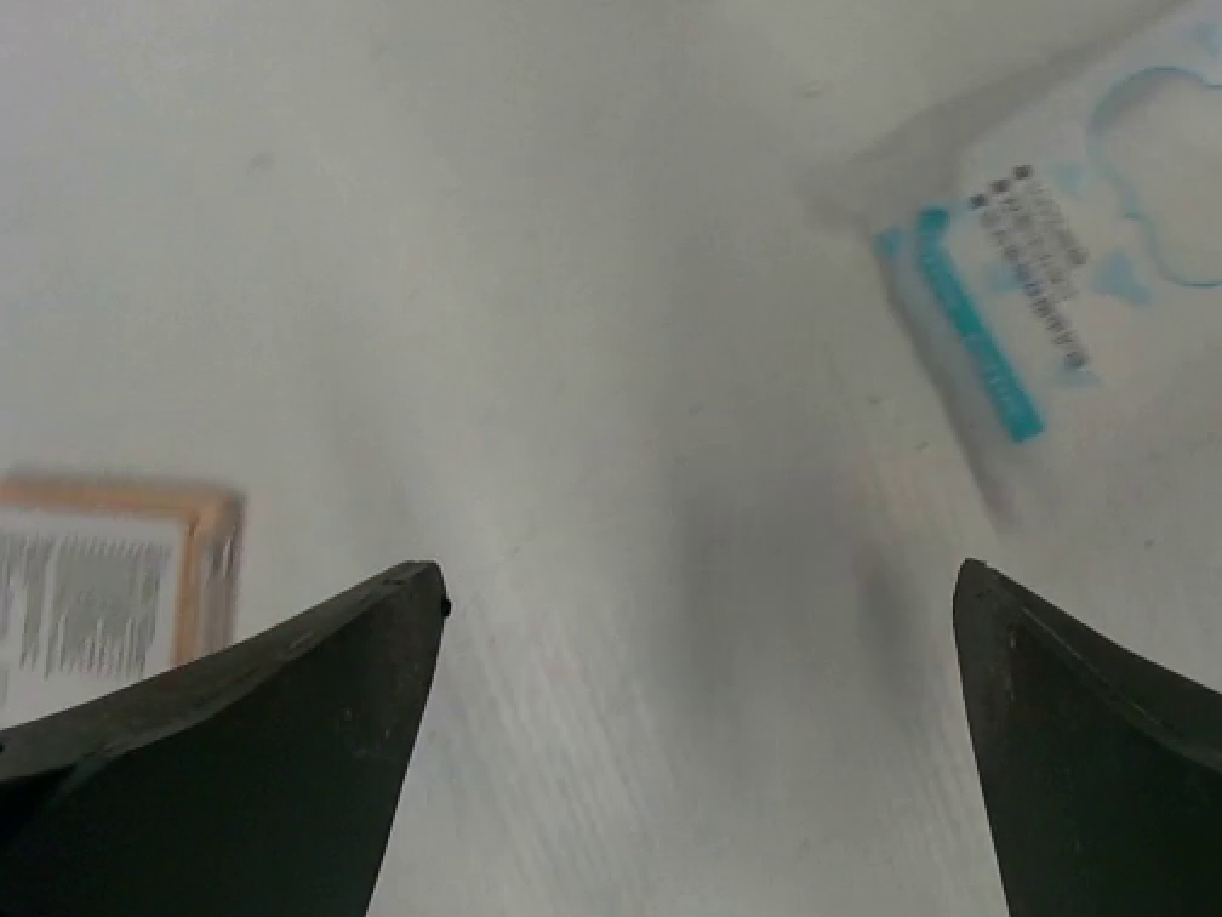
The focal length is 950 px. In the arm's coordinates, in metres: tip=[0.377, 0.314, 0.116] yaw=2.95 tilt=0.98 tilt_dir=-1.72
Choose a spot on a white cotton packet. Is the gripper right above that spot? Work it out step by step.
White cotton packet: at (1085, 236)
Going straight down, the gripper lands at: (734, 582)
Offset right in the picture ≈ 0.088 m
Offset up in the picture ≈ 0.088 m
Picture right, in the arm's axes = (cos(yaw), sin(yaw)) = (cos(2.95), sin(2.95)) = (-0.982, 0.190)
Picture up, in the arm's axes = (-sin(yaw), cos(yaw)) = (-0.190, -0.982)
Move = offset right × picture right + offset up × picture up = 0.088 × (-0.982, 0.190) + 0.088 × (-0.190, -0.982) = (-0.103, -0.070) m
Goal = tip + move = (0.377, 0.314) + (-0.103, -0.070) = (0.274, 0.244) m
Distance to move = √((-0.103)² + (-0.070)²) = 0.125 m
Lined up (within 0.02 m)? 0.125 ≥ 0.02, so no
